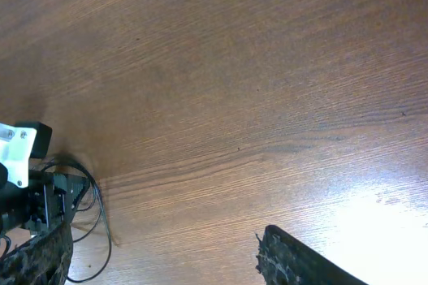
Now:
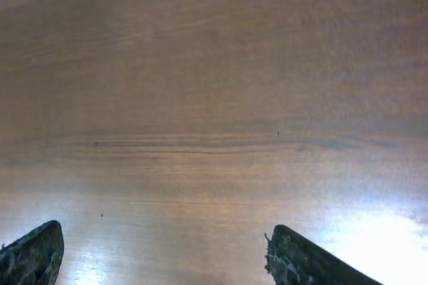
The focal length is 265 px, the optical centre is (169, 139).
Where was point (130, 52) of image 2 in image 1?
[84, 100]
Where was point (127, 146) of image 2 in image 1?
[100, 191]
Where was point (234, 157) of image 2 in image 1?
[204, 180]
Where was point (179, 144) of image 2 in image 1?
[149, 179]
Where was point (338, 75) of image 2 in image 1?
[277, 84]
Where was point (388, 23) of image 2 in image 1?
[307, 31]
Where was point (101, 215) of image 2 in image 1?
[89, 266]
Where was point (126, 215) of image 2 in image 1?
[113, 260]
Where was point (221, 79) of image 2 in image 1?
[174, 109]
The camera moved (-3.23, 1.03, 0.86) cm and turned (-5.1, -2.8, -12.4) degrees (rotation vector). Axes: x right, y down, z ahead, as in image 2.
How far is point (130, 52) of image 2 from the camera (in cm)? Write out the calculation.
In image 1: (84, 100)
Lens distortion: small
With the camera's turn undone = (84, 100) rotated by (5.1, 2.8, 12.4) degrees = (109, 60)
Disparity in x = 109 − 130 = -21 px
Pixels from centre = 109 − 169 = -60 px
Depth = (focal length × move right − pixels from centre × move ahead) ÷ disparity = (265 × (-3.23) − (-60) × 0.86) ÷ (-21) = (-855.95 − (-51.6)) ÷ (-21) = -804.35 ÷ (-21) = 38.3 cm
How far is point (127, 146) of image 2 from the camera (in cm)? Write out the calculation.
In image 1: (100, 191)
Lens distortion: small
With the camera's turn undone = (100, 191) rotated by (5.1, 2.8, 12.4) degrees = (107, 152)
Disparity in x = 107 − 127 = -20 px
Pixels from centre = 107 − 169 = -62 px
Depth = (focal length × move right − pixels from centre × move ahead) ÷ disparity = (265 × (-3.23) − (-62) × 0.86) ÷ (-20) = (-855.95 − (-53.32)) ÷ (-20) = -802.63 ÷ (-20) = 40.1 cm
